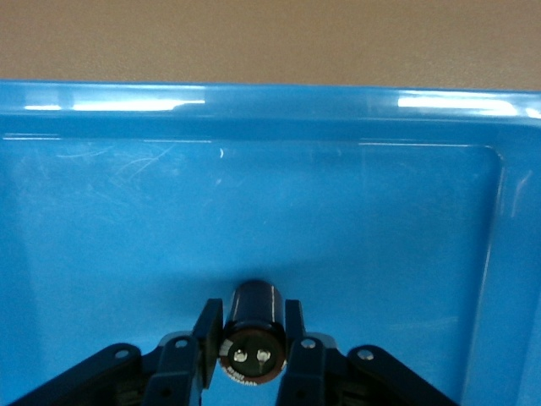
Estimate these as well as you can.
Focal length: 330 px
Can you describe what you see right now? My black gripper is around a dark capacitor with two metal terminals, above a shiny blue tray on a tan surface.
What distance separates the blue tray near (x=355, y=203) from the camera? approx. 17.8 centimeters
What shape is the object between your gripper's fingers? It is a cylinder with a round, flat end.
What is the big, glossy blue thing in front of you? A plastic tray
